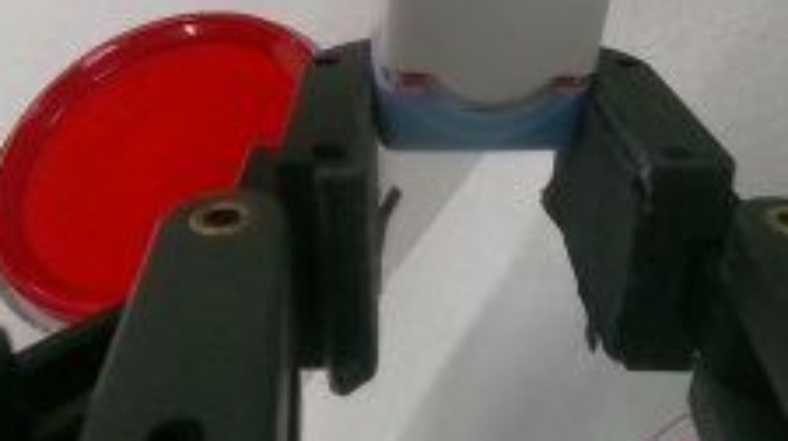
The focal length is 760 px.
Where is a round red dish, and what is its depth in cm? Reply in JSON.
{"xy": [134, 134], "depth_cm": 16.0}
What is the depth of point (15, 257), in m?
0.145
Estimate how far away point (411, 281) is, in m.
0.142
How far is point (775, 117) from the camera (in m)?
0.146
